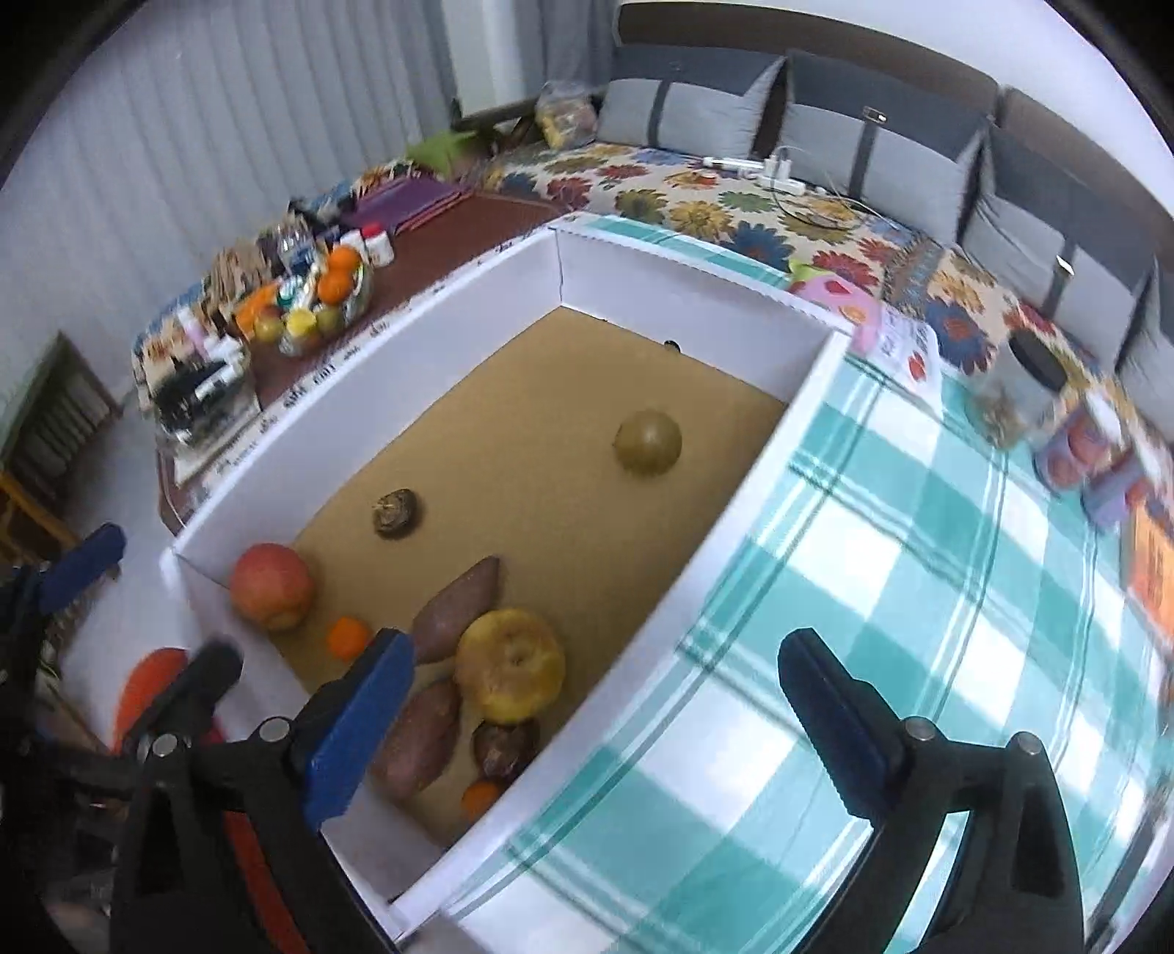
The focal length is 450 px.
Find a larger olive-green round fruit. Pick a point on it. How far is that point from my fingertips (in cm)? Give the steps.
Where the fingertips would meet: at (598, 628), depth: about 12.9 cm
Larger olive-green round fruit: at (646, 442), depth: about 33.0 cm
Ahead = object depth - fingertip depth = 33.0 - 12.9 = 20.1 cm
Right of the fingertips: about 3.7 cm
Down from the fingertips: about -8.2 cm
Straight-line distance = sqrt(ahead^2 + right^2 + down^2) = sqrt(20.1^2 + 3.7^2 + (-8.2)^2) = 22.0 cm
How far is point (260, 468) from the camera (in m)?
0.27
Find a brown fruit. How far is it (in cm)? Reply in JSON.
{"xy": [438, 627], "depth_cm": 26.5}
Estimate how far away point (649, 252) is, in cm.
36.2
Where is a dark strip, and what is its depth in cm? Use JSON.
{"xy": [654, 137], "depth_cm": 102.5}
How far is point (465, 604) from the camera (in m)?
0.27
